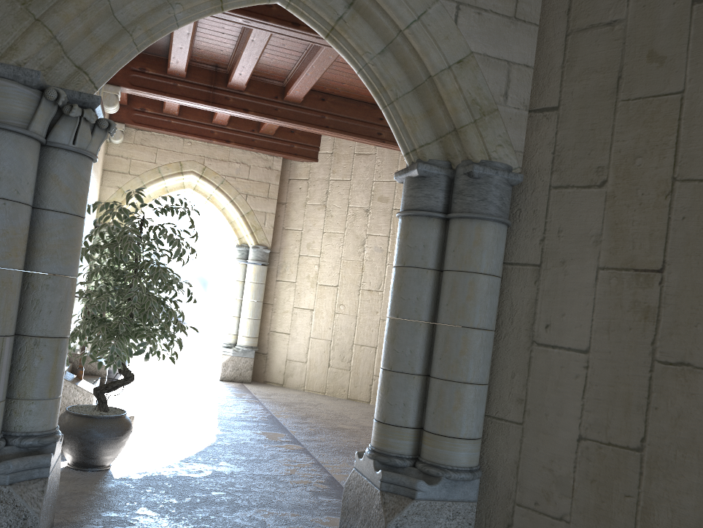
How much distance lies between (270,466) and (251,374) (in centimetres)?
412

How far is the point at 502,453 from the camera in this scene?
2759 mm

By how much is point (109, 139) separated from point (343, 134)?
2845 millimetres

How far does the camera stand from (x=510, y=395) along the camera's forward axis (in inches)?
109

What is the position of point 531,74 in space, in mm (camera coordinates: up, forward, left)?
(822, 2861, -784)

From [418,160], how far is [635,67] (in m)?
0.93

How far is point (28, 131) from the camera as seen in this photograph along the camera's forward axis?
2.24 metres

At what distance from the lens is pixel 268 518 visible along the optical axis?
312 cm

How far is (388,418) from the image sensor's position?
280 cm

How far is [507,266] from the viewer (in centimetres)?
288

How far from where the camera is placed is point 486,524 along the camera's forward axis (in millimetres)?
2758

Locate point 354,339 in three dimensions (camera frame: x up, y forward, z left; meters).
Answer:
(-0.92, 7.89, -0.04)

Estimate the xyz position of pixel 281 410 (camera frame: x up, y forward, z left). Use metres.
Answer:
(-1.47, 6.43, 0.71)

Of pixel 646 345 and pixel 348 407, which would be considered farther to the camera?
pixel 348 407

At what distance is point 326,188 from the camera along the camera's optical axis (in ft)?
27.4

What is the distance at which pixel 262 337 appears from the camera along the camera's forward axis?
8497mm

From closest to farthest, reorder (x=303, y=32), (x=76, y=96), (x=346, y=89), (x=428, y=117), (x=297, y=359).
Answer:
(x=76, y=96) → (x=428, y=117) → (x=303, y=32) → (x=346, y=89) → (x=297, y=359)

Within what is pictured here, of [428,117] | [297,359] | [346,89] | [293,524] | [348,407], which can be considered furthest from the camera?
[297,359]

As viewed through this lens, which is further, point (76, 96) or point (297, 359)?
point (297, 359)

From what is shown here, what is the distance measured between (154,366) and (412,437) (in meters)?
6.61

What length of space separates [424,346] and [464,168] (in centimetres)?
79

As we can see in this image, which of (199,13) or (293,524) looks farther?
(293,524)

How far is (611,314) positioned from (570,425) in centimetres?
47
